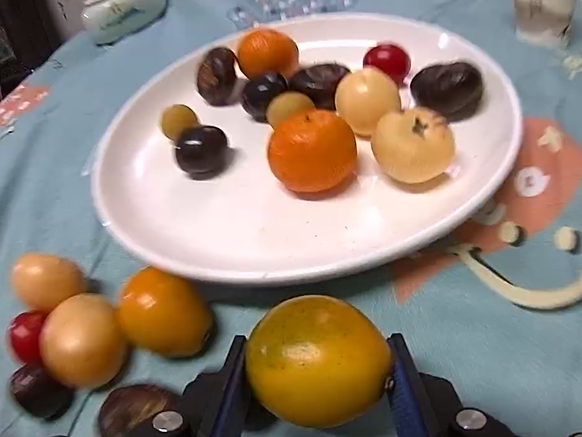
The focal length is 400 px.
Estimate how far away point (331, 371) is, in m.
0.096
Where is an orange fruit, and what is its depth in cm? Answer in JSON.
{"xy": [163, 312], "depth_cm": 14.8}
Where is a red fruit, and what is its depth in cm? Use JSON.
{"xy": [27, 335], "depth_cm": 15.5}
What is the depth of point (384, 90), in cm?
20.6
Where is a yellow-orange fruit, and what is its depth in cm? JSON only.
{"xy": [318, 361], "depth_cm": 9.7}
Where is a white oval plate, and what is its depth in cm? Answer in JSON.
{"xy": [211, 225], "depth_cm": 20.2}
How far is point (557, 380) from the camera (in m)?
0.127
